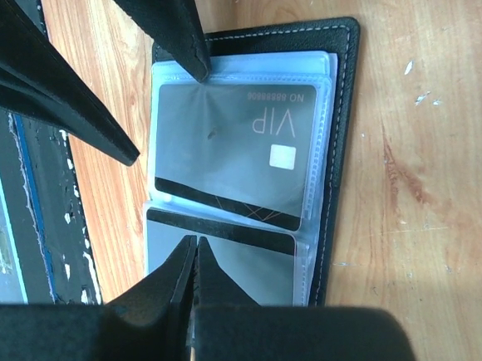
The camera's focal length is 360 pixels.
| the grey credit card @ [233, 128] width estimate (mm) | 53 |
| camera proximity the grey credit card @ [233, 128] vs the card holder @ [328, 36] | card holder |
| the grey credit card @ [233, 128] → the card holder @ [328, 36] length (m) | 0.049 |
